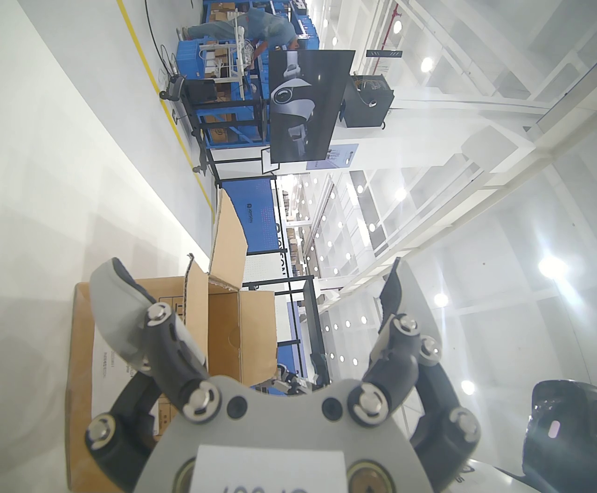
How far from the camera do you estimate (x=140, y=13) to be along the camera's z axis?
162.1cm

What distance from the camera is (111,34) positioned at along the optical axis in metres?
1.274

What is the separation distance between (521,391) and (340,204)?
5.413 meters

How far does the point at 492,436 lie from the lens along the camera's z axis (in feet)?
12.685

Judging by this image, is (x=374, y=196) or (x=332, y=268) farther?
(x=332, y=268)

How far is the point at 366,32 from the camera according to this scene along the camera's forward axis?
3.468 meters

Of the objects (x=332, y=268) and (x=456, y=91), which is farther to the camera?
(x=332, y=268)

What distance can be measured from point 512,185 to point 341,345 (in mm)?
5300

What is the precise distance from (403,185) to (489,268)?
90.61 inches

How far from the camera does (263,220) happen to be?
3.682m

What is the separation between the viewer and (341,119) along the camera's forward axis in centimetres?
319.3

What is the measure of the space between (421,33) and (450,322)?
5117 mm

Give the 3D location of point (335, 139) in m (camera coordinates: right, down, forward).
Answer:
(0.714, -1.587, 3.174)

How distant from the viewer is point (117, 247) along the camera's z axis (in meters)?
0.325

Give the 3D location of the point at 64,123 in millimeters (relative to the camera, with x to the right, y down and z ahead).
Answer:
(-263, -152, 243)

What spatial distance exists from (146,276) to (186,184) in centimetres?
242.1

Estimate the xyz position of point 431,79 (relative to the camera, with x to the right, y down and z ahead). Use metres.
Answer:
(2.438, -2.852, 3.506)

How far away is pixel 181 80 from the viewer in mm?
2060

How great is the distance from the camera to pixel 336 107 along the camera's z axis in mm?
2534

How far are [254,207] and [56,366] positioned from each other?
364.7 cm

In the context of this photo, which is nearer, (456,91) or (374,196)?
(456,91)

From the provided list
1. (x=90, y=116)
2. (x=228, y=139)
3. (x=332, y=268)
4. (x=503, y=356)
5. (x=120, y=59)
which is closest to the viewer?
(x=90, y=116)

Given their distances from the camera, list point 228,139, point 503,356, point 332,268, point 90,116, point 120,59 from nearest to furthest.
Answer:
point 90,116 < point 120,59 < point 228,139 < point 503,356 < point 332,268
